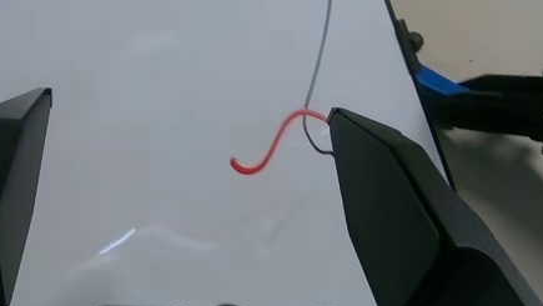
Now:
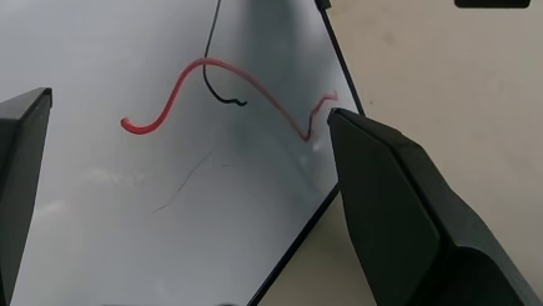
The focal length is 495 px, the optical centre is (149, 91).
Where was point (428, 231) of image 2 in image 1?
on the gripper
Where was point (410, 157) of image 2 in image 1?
on the gripper
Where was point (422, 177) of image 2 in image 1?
on the gripper
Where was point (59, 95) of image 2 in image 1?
[181, 131]
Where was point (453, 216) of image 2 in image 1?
on the gripper
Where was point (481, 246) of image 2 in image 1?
on the gripper
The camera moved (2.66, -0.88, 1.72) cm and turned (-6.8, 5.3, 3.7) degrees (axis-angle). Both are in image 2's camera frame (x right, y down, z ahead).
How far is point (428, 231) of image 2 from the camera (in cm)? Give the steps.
In image 1: it moves with the camera, so can't triangulate
Depth ≈ 8.2 cm
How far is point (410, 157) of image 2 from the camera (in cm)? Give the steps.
In image 1: it moves with the camera, so can't triangulate
Depth ≈ 9.5 cm
